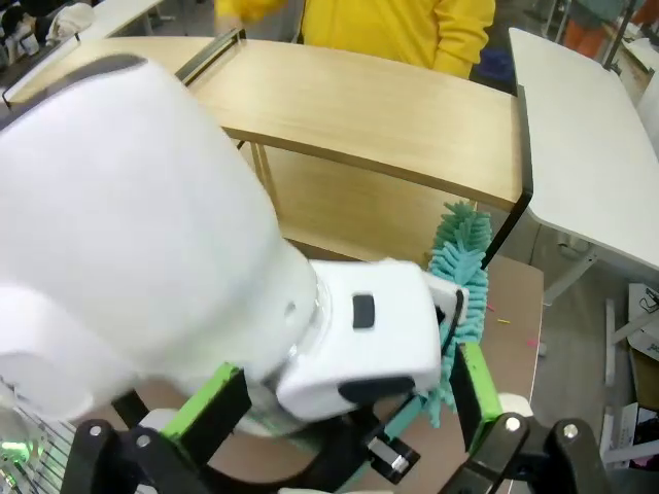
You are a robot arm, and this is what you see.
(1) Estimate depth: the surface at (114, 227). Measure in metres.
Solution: It's roughly 0.089 metres from the lens.
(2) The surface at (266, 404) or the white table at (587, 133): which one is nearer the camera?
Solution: The closer one is the surface at (266, 404).
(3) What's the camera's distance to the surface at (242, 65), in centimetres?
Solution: It's about 43.3 centimetres away.
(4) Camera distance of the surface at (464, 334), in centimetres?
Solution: Its depth is about 34.9 centimetres.
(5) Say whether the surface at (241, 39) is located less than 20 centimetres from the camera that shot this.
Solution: No
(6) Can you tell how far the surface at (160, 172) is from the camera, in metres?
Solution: Depth: 0.094 metres.
